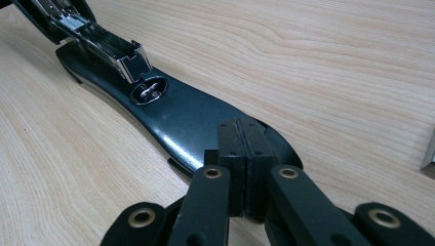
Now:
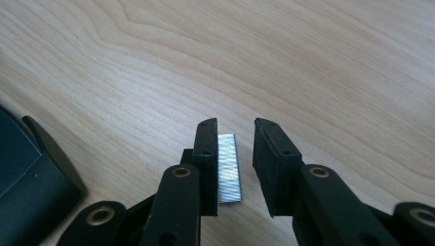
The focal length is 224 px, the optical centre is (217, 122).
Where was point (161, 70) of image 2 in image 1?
[330, 68]
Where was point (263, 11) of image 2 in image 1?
[409, 20]
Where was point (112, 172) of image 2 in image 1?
[317, 150]
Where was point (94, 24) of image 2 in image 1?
[253, 43]
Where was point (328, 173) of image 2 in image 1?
on the gripper
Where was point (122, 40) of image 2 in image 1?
[283, 51]
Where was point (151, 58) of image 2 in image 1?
[316, 61]
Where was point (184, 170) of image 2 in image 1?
on the gripper
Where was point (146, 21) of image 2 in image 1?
[298, 37]
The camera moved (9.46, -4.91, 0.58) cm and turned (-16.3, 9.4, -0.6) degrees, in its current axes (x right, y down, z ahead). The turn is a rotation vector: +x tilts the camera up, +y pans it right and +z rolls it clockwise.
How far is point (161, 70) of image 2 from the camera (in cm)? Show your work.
Match in image 1: (330, 68)
Lens distortion: small
With the camera's turn undone = (330, 68) rotated by (16.3, -9.4, 0.6) degrees = (298, 1)
Parallax in x = 298 - 161 = 137 px
Pixels from centre = 298 - 217 = 81 px
Depth = (focal length * move right - pixels from centre * move ahead) / parallax = (224 * 9.46 - 81 * 0.58) / 137 = (2119.04 - 46.98) / 137 = 2072.06 / 137 = 15.1 cm
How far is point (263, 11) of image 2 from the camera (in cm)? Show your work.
Match in image 1: (409, 20)
Lens distortion: small
With the camera's turn undone = (409, 20) rotated by (16.3, -9.4, 0.6) degrees = (381, -48)
Parallax in x = 381 - 263 = 118 px
Pixels from centre = 381 - 217 = 164 px
Depth = (focal length * move right - pixels from centre * move ahead) / parallax = (224 * 9.46 - 164 * 0.58) / 118 = (2119.04 - 95.12) / 118 = 2023.92 / 118 = 17.2 cm
